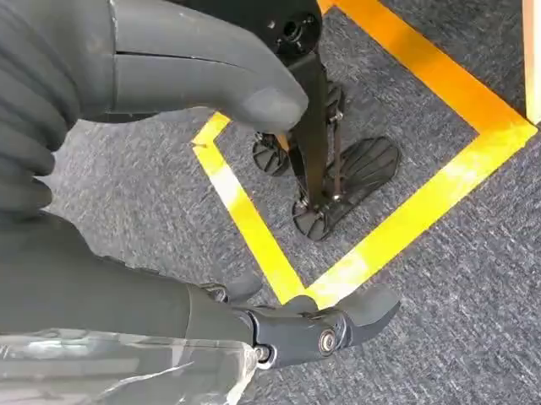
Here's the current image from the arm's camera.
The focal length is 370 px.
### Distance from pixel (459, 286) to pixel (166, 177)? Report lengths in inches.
31.0in

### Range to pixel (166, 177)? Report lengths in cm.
104.4cm

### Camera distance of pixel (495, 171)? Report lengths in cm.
57.0cm

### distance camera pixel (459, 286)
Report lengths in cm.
56.4cm

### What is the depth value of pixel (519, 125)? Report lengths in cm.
56.3cm

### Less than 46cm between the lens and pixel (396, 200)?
nope

